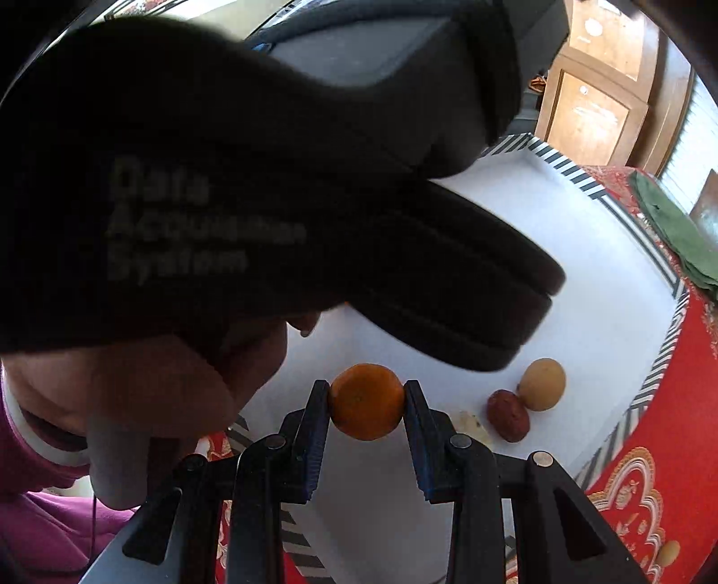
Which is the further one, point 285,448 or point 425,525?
point 425,525

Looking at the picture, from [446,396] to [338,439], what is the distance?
59mm

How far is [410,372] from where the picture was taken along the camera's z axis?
142 millimetres

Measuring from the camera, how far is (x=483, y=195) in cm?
19.6

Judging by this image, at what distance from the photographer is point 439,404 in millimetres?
132

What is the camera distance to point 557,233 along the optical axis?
17.4 cm

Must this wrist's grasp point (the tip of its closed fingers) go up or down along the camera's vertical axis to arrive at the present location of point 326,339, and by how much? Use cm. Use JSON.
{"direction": "up", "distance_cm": 2.5}

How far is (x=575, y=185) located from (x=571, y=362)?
17.9cm

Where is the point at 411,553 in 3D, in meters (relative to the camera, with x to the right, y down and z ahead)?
(0.025, 0.115, 0.098)

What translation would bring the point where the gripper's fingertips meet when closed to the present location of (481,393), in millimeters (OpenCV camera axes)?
(62, 3, 3)

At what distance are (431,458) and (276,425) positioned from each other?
9.1 centimetres

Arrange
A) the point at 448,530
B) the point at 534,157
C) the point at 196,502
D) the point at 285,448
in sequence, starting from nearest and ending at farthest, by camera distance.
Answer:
the point at 196,502
the point at 285,448
the point at 448,530
the point at 534,157

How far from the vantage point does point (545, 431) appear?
0.12m

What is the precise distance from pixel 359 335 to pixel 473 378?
0.219 feet

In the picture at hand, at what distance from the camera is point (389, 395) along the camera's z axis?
0.11 meters

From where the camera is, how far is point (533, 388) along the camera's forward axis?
0.11m

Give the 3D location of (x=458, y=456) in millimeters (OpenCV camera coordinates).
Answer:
(28, 39, 69)

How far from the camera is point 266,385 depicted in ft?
0.47

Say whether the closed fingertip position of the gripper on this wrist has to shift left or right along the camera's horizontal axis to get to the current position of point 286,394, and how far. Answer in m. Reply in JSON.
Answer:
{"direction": "left", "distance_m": 0.041}

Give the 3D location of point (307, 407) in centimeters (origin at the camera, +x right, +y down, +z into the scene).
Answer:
(-2.0, 3.3, 9.9)

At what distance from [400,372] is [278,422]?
7.0 cm

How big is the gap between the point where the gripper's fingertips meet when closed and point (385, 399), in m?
0.03

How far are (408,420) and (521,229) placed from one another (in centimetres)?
16.9

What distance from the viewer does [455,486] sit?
0.06 meters

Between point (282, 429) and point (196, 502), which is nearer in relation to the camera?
point (196, 502)

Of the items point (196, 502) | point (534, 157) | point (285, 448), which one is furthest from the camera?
point (534, 157)
